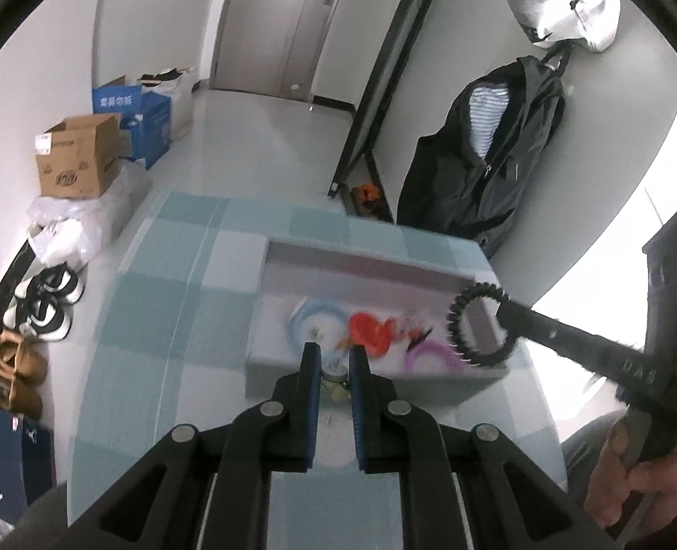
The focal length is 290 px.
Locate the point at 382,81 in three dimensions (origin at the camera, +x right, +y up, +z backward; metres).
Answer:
(0.161, 0.700, -0.854)

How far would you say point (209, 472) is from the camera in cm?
5.9

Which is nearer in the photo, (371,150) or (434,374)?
(434,374)

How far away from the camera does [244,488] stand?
46mm

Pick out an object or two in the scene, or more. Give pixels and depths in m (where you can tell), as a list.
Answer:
- checked table [170, 292]: 0.209 m
- shallow grey tray [372, 282]: 0.238 m
- black coiled hair-tie ring [477, 323]

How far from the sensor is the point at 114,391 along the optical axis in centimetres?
14.1

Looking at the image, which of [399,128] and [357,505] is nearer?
[357,505]

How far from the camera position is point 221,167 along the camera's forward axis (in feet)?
3.604

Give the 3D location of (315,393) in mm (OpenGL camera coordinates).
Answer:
(-7, -38, -87)

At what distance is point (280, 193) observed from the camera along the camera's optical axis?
107.4 centimetres

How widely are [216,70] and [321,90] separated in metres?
0.892

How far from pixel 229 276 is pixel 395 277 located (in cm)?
14.4

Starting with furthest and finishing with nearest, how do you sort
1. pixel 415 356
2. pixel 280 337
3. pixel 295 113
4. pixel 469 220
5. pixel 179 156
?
pixel 295 113 > pixel 179 156 > pixel 469 220 > pixel 415 356 > pixel 280 337

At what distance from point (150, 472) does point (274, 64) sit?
2.472 meters

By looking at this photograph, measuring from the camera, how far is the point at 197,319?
0.667ft

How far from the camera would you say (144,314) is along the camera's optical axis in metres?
0.188

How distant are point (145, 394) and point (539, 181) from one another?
610 mm

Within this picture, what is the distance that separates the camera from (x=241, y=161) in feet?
3.814
